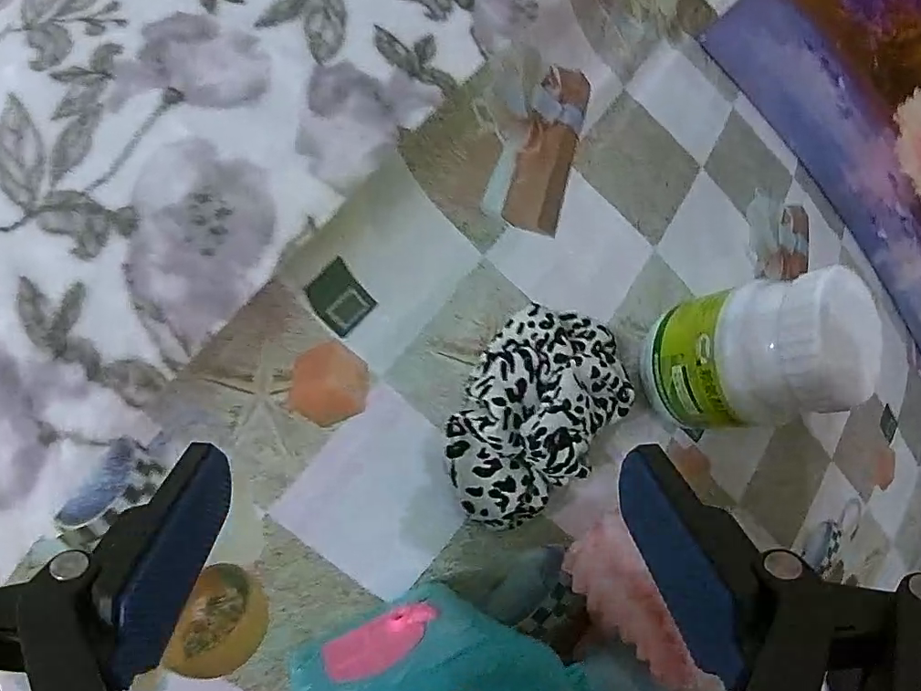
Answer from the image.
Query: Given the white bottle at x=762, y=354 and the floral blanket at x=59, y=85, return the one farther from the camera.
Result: the floral blanket
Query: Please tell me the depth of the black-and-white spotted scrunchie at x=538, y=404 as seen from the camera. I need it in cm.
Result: around 19.0 centimetres
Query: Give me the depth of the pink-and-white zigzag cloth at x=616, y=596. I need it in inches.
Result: around 7.3 inches
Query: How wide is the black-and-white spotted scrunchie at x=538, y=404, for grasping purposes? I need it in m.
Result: around 0.052 metres
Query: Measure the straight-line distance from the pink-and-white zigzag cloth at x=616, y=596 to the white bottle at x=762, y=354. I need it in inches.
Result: around 4.2 inches
